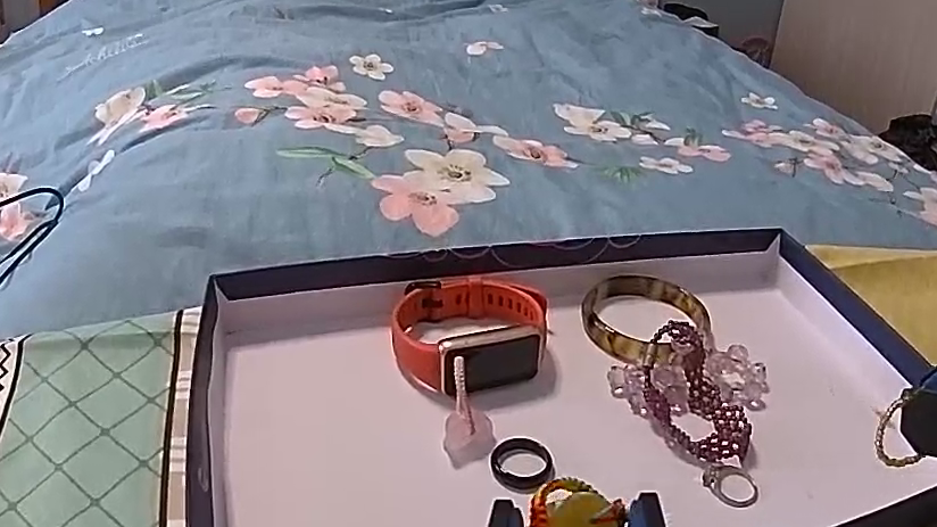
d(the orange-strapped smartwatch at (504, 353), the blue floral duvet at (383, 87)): 64.1 cm
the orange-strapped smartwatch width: 6.2 cm
